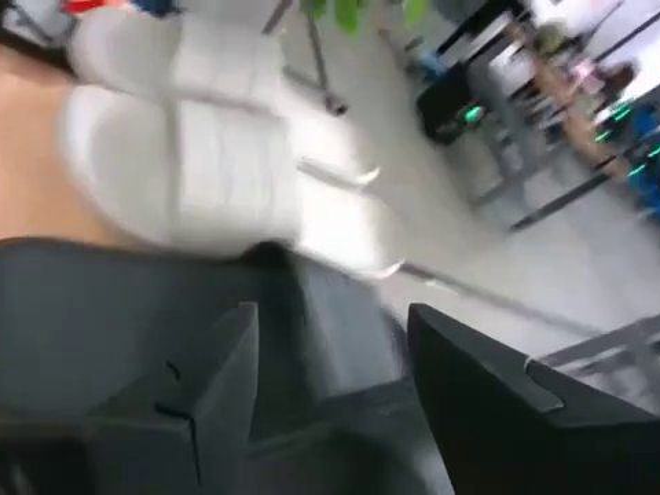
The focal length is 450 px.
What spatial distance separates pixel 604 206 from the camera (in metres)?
5.362

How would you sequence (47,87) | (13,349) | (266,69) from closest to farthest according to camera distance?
1. (13,349)
2. (266,69)
3. (47,87)

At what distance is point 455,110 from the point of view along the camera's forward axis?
10.792 ft

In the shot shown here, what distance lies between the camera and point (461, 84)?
10.853 feet

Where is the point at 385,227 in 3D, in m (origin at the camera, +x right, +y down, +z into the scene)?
(0.043, -0.016, 0.357)

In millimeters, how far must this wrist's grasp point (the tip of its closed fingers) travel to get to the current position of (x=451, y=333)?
30

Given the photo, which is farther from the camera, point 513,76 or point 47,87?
point 513,76

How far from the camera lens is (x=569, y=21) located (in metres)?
3.578

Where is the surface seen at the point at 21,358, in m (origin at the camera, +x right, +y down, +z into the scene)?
(-0.111, 0.040, 0.153)

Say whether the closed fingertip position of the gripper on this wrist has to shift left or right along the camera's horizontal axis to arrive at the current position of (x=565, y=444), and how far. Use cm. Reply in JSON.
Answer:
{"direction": "right", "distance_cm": 2.5}

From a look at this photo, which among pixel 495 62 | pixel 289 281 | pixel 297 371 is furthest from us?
pixel 495 62

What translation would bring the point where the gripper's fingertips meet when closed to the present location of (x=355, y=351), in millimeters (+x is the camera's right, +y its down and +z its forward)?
(9, 33, 112)

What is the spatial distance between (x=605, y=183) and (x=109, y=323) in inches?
141.92

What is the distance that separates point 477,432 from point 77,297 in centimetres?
16.4

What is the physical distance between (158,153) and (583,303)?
13.720 feet

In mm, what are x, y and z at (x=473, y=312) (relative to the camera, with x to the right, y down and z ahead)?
(795, 363, 2553)

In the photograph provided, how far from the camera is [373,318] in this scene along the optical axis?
25.6cm

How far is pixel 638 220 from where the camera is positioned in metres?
5.500

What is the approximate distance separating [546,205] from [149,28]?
3614mm

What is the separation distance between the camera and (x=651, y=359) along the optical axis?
2.443 meters

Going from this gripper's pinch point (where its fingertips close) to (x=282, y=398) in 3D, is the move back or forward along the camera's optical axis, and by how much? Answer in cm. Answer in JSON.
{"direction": "forward", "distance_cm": 9.1}

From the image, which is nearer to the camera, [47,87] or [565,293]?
[47,87]

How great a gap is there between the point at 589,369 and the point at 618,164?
1344mm

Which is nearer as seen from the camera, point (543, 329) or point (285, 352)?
point (285, 352)

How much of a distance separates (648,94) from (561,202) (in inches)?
58.52

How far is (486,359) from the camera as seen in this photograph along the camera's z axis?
77 millimetres

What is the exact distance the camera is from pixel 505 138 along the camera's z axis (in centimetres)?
332.5
